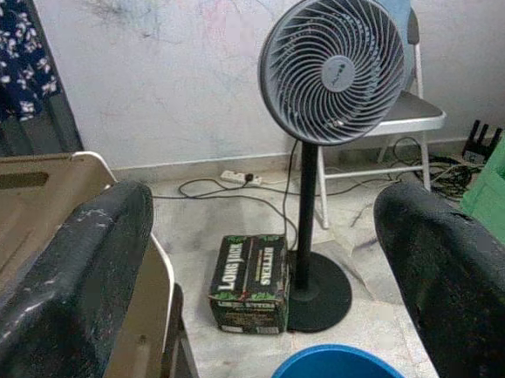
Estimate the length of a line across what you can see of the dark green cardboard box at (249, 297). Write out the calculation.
Real span ≈ 25.2 cm
Edges: (249, 236), (249, 333)
Span in pixels = 333 - 236 = 97 px
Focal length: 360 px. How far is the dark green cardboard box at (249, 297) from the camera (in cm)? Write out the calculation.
Distance = focal length * real span / span in pixels = 360 * 25.2 / 97 = 93.5 cm
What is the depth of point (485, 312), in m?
0.06
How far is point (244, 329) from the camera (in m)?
0.92
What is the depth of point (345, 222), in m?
1.24
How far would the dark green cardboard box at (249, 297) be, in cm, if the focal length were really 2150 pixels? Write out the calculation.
Distance = focal length * real span / span in pixels = 2150 * 25.2 / 97 = 558.6 cm
